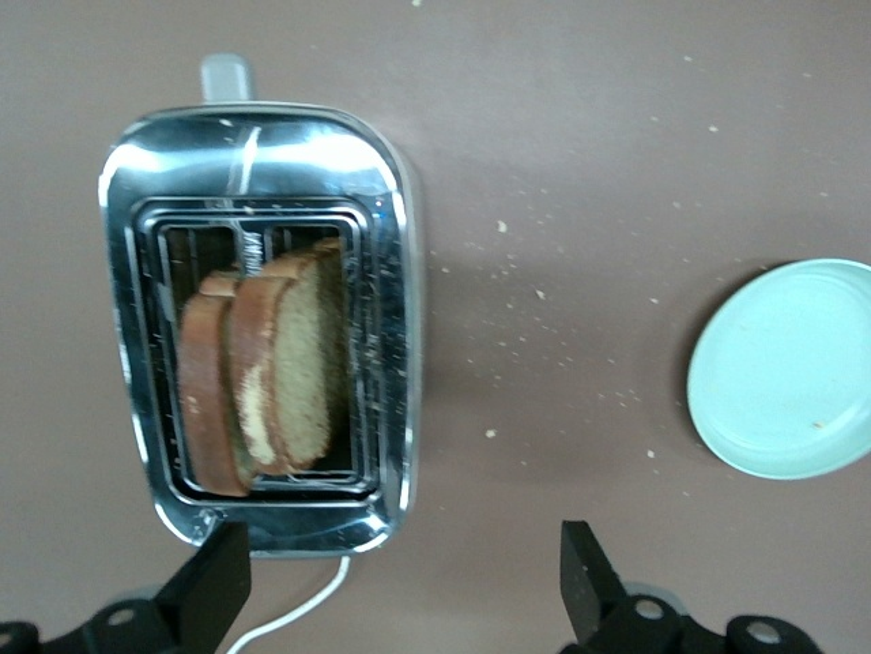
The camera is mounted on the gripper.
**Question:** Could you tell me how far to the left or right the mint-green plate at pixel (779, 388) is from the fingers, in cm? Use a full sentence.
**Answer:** The lateral move that lines the hand up with the mint-green plate at pixel (779, 388) is 31.4 cm to the right.

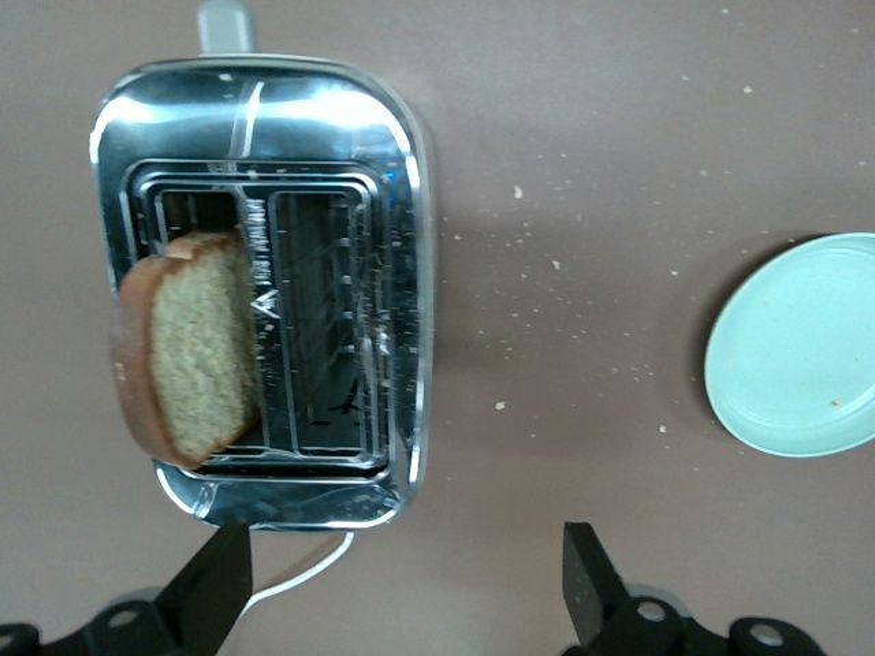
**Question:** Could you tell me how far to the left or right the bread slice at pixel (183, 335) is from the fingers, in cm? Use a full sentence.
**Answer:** The lateral move that lines the hand up with the bread slice at pixel (183, 335) is 10.4 cm to the left.

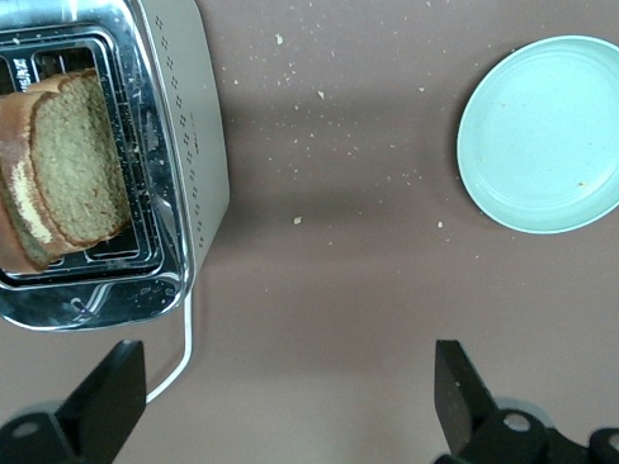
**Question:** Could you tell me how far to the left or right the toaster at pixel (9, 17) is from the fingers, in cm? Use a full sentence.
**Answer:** The lateral move that lines the hand up with the toaster at pixel (9, 17) is 17.0 cm to the left.

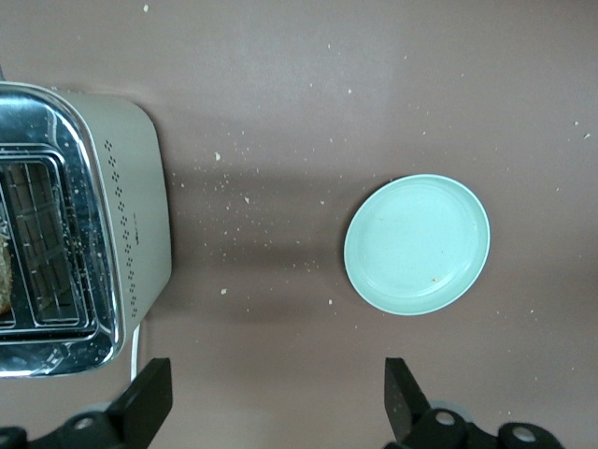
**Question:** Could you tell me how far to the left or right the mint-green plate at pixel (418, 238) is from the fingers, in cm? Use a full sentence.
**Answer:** The lateral move that lines the hand up with the mint-green plate at pixel (418, 238) is 17.0 cm to the right.

